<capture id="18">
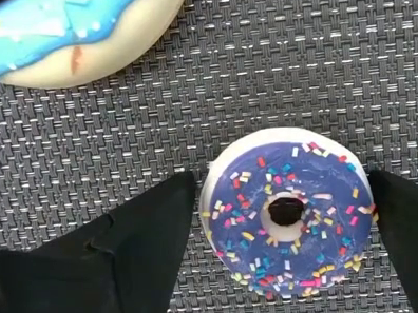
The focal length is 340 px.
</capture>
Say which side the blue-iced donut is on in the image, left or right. right
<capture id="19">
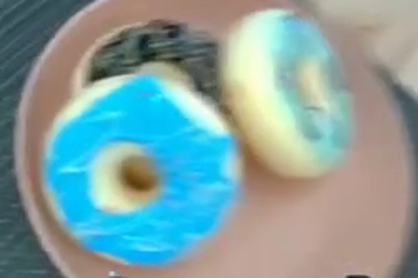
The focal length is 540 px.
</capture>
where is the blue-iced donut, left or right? left
